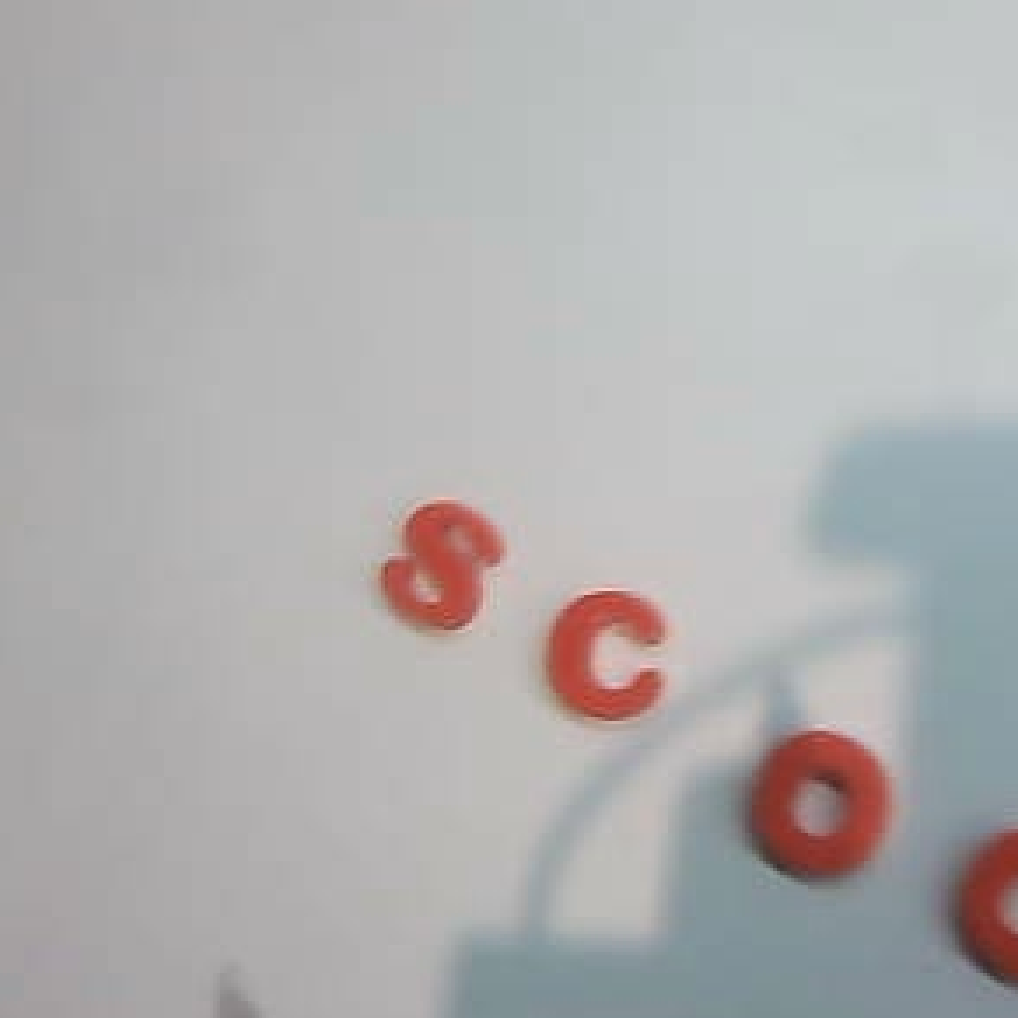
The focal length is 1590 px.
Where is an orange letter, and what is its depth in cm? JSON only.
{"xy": [449, 540], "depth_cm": 31.5}
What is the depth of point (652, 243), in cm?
32.7
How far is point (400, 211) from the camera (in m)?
0.338
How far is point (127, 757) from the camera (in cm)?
31.6
